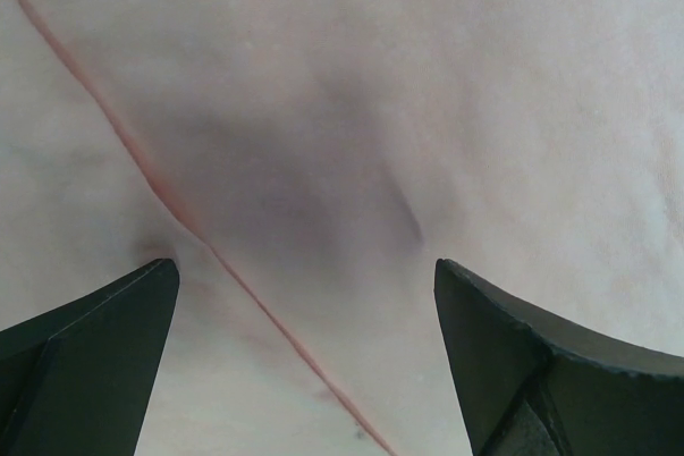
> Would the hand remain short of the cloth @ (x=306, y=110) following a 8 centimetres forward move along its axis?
no
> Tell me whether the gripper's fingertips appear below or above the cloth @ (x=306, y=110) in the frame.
below
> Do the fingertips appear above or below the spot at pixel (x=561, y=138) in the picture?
below
